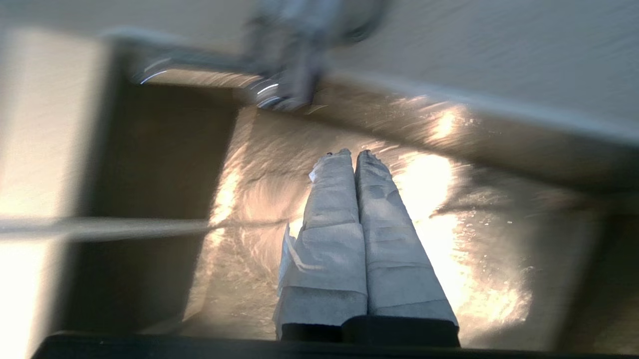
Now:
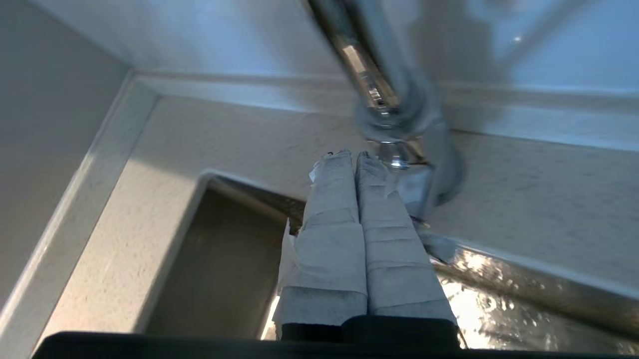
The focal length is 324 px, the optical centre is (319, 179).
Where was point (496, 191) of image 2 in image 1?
[426, 17]
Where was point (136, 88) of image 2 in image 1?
out of view
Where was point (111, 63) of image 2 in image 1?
out of view
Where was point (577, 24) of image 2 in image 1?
out of view
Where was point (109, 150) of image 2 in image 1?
out of view
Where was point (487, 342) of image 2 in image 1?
[428, 201]
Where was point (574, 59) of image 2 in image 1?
out of view
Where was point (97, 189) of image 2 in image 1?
out of view
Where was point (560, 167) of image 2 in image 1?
out of view
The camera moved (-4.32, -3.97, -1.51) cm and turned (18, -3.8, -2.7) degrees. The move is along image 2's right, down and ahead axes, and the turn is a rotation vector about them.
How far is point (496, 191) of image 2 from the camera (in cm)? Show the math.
In image 1: (426, 17)
Lens distortion: small
Without the rotation = (426, 17) rotated by (-18, 3.8, 2.7) degrees = (444, 133)
Disparity in y = 133 − 191 = -58 px
Pixels from centre = 133 − 179 = -46 px
Depth = (focal length × move down − pixels from centre × move ahead) / disparity = (324 × (-3.97) − (-46) × (-1.51)) / (-58) = (-1286.28 − 69.46) / (-58) = -1355.74 / (-58) = 23.4 cm
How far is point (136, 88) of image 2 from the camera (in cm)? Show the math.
In image 1: out of view, so can't triangulate
Estimated depth ≈ 46.0 cm
